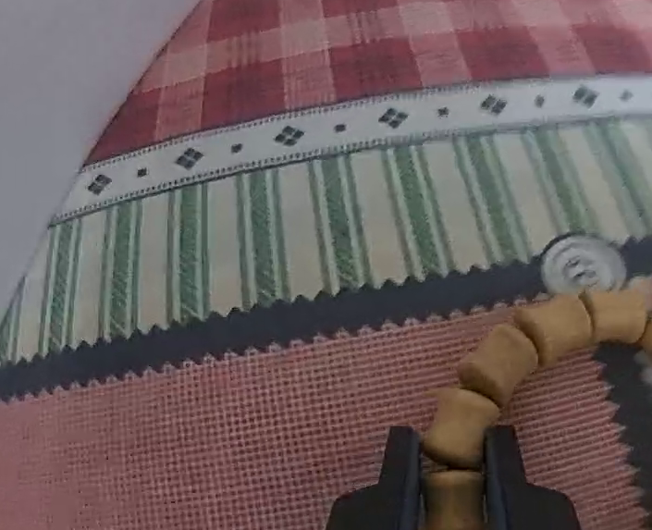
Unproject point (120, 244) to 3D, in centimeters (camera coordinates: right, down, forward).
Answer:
(-6.3, -0.7, 16.7)

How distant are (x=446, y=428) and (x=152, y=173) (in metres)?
0.121

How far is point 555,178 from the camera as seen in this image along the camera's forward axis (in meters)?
0.159

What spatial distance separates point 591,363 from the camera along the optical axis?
131 millimetres

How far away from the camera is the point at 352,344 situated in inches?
5.62

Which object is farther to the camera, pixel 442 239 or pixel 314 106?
pixel 314 106

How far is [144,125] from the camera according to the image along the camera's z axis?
190mm

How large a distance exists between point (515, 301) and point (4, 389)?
0.150 metres

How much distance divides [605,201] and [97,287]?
0.500 ft

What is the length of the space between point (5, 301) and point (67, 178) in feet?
0.149

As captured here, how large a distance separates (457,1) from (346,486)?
180mm

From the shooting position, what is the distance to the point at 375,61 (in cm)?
19.1

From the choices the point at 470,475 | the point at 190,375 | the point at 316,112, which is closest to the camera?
the point at 470,475

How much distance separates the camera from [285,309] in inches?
5.88

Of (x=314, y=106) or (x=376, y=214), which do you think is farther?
(x=314, y=106)

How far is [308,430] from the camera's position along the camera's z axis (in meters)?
0.133

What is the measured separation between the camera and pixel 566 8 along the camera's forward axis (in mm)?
199

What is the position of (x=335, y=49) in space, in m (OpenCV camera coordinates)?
(0.001, -0.077, 0.197)

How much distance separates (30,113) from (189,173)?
56mm

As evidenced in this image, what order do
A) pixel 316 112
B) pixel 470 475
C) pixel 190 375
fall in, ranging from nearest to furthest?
pixel 470 475 < pixel 190 375 < pixel 316 112

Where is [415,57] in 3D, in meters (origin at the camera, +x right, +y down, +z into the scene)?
(0.029, -0.073, 0.190)

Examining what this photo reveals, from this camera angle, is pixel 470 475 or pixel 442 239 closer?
pixel 470 475

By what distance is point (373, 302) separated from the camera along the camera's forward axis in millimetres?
147
